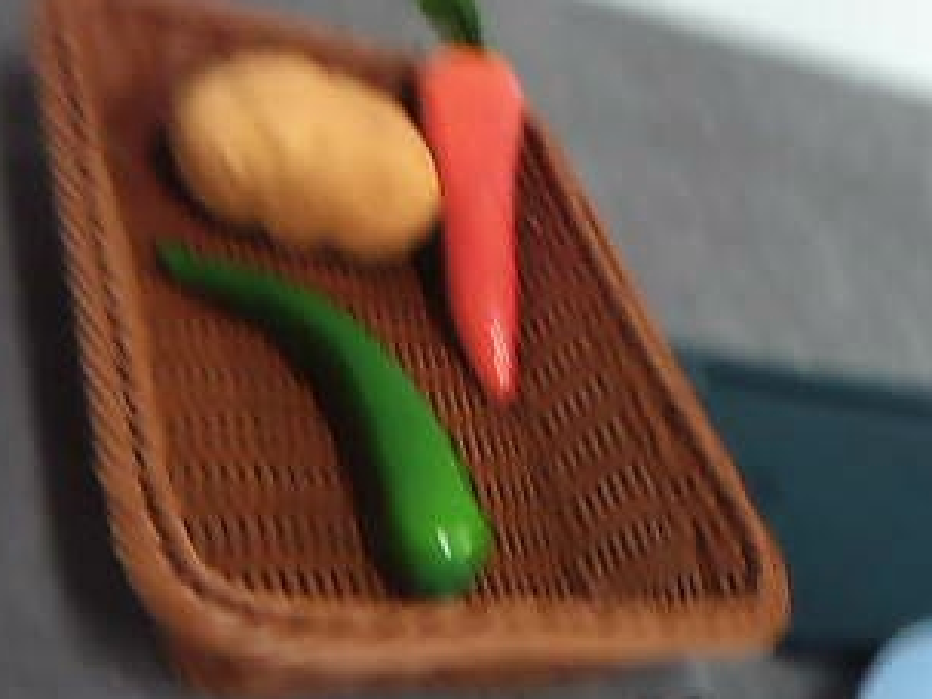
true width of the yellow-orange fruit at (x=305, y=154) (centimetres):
6
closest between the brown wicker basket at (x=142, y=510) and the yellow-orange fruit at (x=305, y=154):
brown wicker basket
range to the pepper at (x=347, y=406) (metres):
0.43
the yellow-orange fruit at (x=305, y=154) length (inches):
4
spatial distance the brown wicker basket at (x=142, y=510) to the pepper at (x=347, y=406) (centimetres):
11
